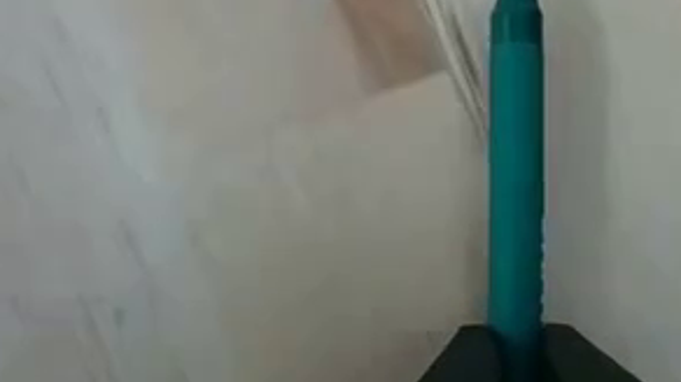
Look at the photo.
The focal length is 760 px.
(1) How far is pixel (299, 345) from me, looking through this camera, in m? A rough figure will do. Answer in JSON.
Solution: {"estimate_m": 0.11}
(2) How far apart are the teal crayon near (514, 159) and pixel (215, 317) in real space, point to point, in m? A rough figure will do. Answer in JSON.
Solution: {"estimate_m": 0.05}
(3) Please tell me the depth of the teal crayon near (514, 159) as seen from the camera. I need it in m. A rough figure will do. Answer in JSON.
Solution: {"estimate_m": 0.10}
